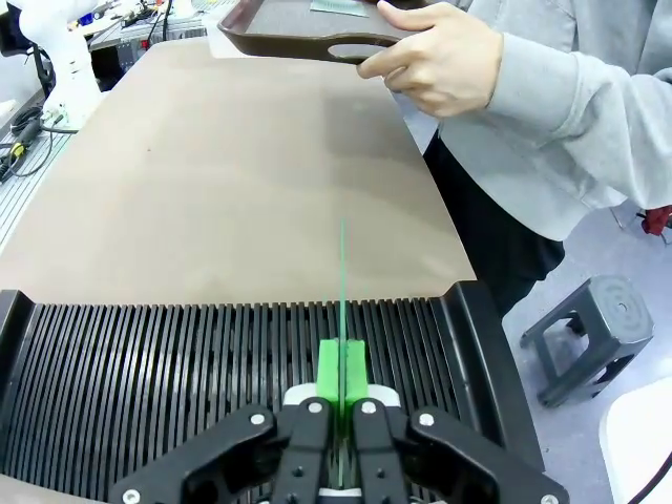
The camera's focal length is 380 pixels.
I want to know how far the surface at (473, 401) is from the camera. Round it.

I'd say 0.27 metres.

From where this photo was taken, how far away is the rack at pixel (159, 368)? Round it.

Maybe 0.28 metres.

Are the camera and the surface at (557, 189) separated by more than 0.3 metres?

yes

